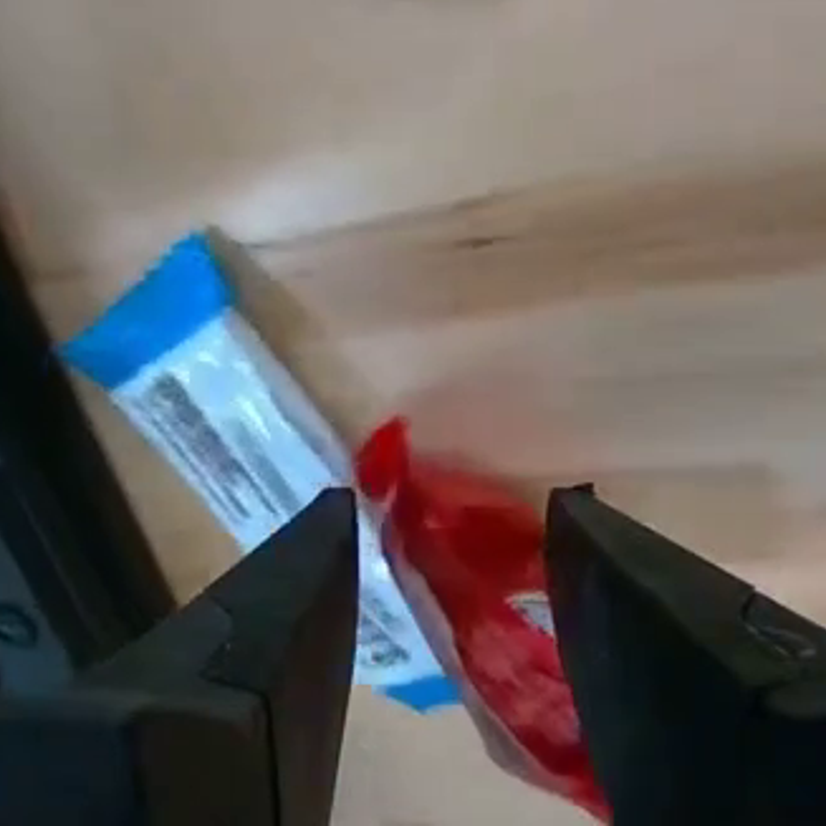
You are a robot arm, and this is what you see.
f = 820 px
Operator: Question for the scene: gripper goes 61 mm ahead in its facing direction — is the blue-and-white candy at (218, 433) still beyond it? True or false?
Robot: False.
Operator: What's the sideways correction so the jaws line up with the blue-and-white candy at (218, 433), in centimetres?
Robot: Should be 3.7 cm to the left.
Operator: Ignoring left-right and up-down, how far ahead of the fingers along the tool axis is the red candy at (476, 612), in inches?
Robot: 0.3 in along the approach axis.
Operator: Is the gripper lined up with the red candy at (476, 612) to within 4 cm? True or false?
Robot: True.
